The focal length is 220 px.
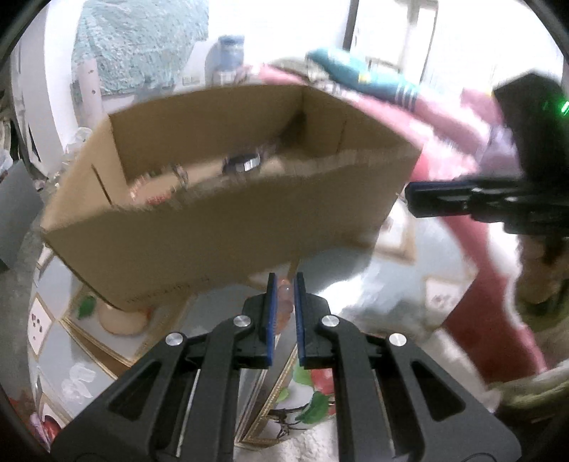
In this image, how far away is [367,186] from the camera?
16.7 cm

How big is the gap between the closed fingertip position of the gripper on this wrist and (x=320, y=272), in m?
0.077

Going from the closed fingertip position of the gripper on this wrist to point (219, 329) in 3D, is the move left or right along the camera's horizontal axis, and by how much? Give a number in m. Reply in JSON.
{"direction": "left", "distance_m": 0.025}

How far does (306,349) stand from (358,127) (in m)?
0.242

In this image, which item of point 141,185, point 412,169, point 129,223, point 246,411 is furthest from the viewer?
point 141,185

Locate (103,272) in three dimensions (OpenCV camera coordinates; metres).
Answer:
(-0.119, 0.030, 0.103)

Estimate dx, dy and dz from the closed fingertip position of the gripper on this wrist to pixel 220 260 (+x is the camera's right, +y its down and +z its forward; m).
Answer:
(-0.047, -0.010, 0.022)

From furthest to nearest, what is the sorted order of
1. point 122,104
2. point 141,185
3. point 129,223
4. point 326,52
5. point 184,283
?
point 122,104, point 326,52, point 141,185, point 184,283, point 129,223

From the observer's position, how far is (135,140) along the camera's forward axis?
0.229m

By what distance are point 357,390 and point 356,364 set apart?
0.011 metres

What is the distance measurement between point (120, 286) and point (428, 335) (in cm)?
27.0

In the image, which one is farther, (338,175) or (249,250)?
(249,250)

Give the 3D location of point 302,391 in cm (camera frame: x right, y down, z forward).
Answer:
(1.2, 12.1, 12.7)

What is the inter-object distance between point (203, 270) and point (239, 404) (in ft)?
0.344

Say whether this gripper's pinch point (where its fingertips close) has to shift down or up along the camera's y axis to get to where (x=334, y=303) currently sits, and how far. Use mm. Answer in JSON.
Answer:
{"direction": "down", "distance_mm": 33}

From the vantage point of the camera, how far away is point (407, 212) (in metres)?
0.267

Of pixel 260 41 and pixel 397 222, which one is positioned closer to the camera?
pixel 397 222

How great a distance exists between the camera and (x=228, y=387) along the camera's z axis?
0.049m

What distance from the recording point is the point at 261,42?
1.619 meters

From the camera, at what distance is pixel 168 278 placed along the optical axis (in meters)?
0.139

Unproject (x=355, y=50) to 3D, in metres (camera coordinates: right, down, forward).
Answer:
(0.815, -2.065, 1.860)

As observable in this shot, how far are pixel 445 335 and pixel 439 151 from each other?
404mm

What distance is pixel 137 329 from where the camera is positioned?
137 millimetres

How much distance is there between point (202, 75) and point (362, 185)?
2270mm

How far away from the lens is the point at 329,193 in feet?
0.493

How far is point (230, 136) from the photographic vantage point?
11.77 inches
